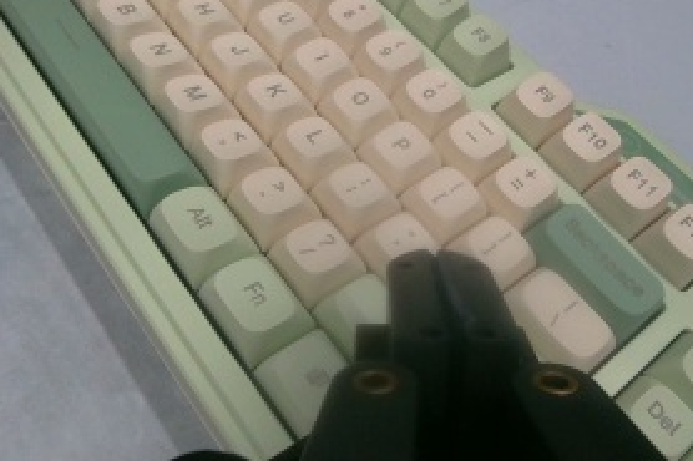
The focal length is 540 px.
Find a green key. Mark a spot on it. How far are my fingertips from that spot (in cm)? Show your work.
Where the fingertips would meet: at (430, 313), depth ~ 11.2 cm
Green key: at (577, 247), depth ~ 13.7 cm
Forward = object depth - fingertip depth = 13.7 - 11.2 = 2.5 cm
Right of the fingertips ~ 3.9 cm
Down from the fingertips ~ -1.5 cm
Straight-line distance = sqrt(forward**2 + right**2 + down**2) = sqrt(2.5**2 + 3.9**2 + (-1.5)**2) = 4.9 cm
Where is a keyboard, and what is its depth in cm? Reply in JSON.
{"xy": [287, 130], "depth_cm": 14.3}
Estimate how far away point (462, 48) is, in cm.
16.4
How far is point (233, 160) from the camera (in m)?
0.134
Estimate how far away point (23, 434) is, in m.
0.122
